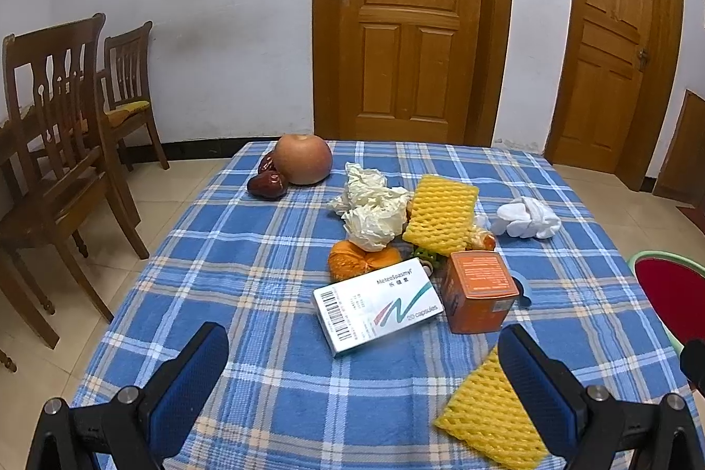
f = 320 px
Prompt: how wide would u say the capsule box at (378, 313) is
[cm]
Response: 4.7 cm

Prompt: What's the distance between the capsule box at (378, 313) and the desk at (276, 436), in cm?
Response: 11.0 cm

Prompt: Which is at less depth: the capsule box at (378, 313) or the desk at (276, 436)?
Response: The desk

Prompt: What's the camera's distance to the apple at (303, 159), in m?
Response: 0.375 m

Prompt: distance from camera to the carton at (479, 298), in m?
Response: 0.208 m

